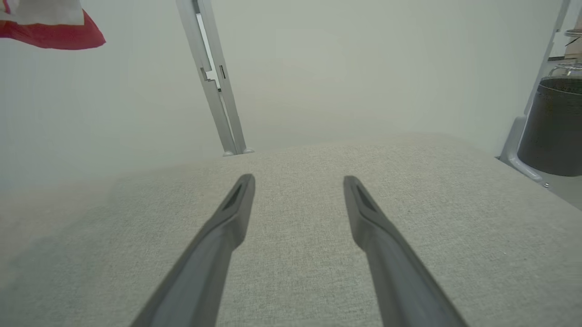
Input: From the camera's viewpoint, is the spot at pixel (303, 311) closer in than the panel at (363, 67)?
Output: yes
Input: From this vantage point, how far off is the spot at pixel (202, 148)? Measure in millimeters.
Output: About 727 mm from the camera.
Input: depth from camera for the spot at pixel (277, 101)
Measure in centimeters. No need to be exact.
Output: I'd say 66 cm.
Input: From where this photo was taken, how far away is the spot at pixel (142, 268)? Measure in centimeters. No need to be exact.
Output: Maybe 22 cm.
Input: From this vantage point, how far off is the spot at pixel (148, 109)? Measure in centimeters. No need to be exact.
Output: It's 65 cm away.
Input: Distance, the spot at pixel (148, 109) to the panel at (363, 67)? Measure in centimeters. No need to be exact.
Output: About 63 cm, straight-line.
